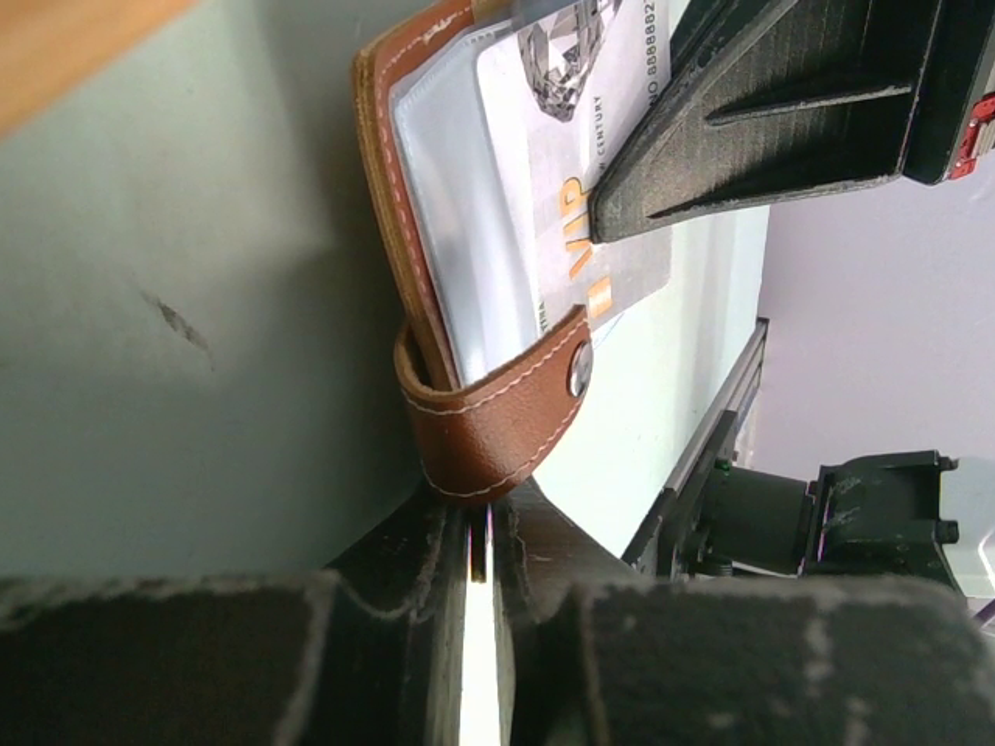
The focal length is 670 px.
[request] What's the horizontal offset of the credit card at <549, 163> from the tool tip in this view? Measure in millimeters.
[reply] 16 millimetres right
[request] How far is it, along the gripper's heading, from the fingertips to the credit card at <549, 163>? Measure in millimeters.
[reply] 50 millimetres
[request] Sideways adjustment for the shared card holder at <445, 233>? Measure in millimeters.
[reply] 5 millimetres left
